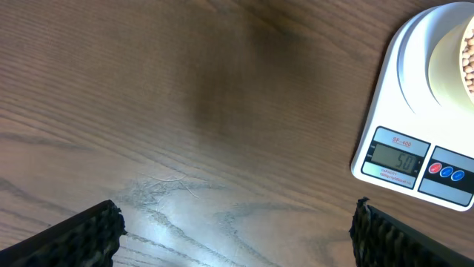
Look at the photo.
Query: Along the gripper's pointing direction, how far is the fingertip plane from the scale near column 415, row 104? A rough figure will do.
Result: 17 centimetres forward.
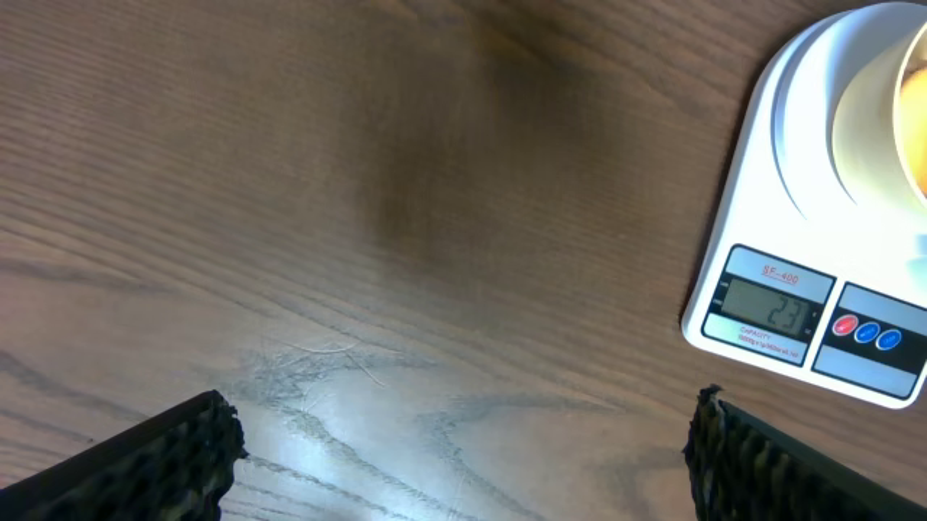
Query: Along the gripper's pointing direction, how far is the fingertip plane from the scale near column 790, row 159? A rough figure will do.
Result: 18 centimetres forward.
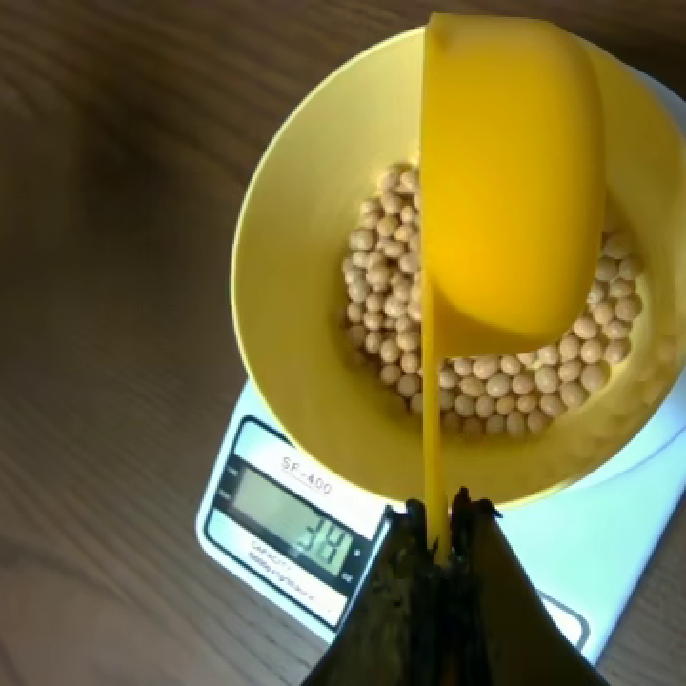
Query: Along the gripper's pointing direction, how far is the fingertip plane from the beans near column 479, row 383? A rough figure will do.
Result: 9 centimetres forward.
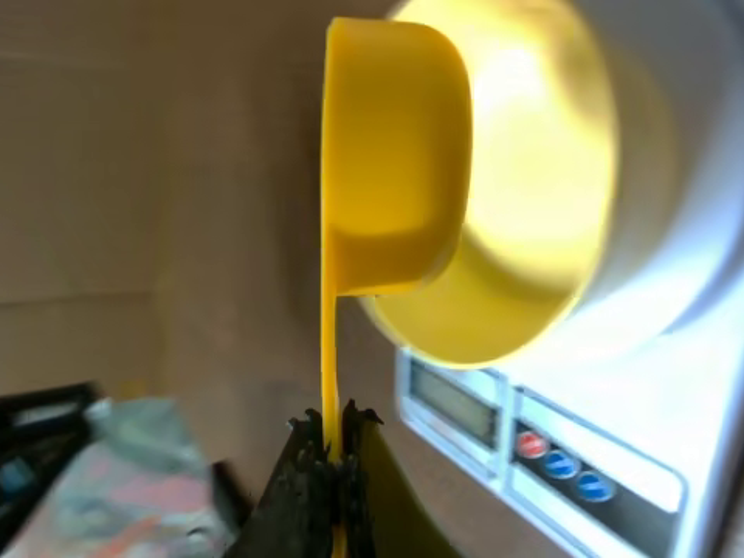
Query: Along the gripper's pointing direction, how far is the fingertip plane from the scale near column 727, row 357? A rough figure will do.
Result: 5 centimetres forward.
